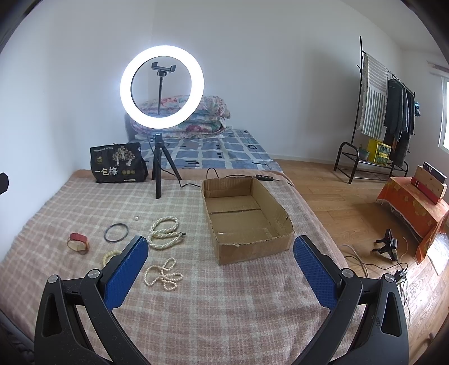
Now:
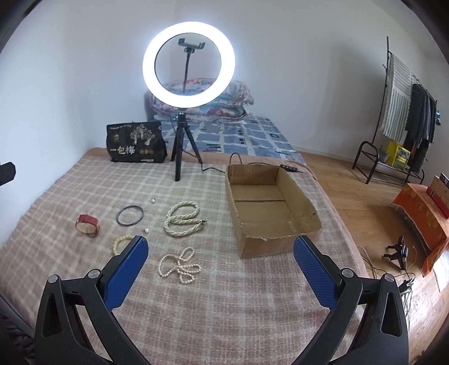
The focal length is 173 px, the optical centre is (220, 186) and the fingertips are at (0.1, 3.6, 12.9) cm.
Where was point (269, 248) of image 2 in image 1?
[243, 253]
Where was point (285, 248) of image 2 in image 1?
[259, 253]
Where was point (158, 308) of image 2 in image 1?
[146, 314]
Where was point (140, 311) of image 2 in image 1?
[130, 318]
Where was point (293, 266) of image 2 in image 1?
[270, 269]
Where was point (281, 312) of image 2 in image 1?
[261, 311]
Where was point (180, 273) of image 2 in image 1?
[164, 281]
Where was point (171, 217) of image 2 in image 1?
[153, 232]
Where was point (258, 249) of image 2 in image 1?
[232, 255]
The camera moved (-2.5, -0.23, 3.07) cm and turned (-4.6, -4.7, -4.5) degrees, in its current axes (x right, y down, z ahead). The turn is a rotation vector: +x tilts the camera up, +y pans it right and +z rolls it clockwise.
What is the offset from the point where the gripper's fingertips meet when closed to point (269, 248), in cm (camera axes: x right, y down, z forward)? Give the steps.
Same point in image 1: (243, 253)
Lens distortion: too large to triangulate
Depth ~ 27.7 cm
Right of the camera ~ 8.3 cm
Down from the camera ~ 10.6 cm
Offset = (right, down, depth) - fingertips = (8.3, 10.6, 27.7) - (0.1, 3.6, 12.9) = (8.2, 7.0, 14.8) cm
Would closing now pinch that exact spot? no
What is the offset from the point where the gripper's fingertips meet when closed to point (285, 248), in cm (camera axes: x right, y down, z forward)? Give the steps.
Same point in image 1: (259, 253)
Lens distortion: too large to triangulate
Depth ~ 28.6 cm
Right of the camera ~ 11.7 cm
Down from the camera ~ 11.3 cm
Offset = (right, down, depth) - fingertips = (11.7, 11.3, 28.6) - (0.1, 3.6, 12.9) = (11.6, 7.7, 15.7) cm
Would closing now pinch that exact spot? no
